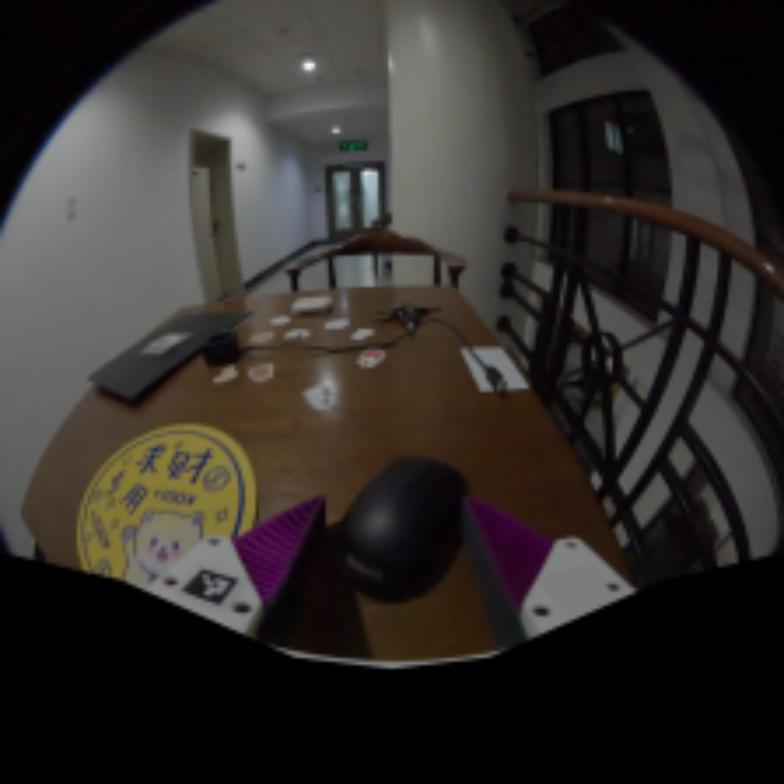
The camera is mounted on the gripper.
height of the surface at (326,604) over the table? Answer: 0.0 cm
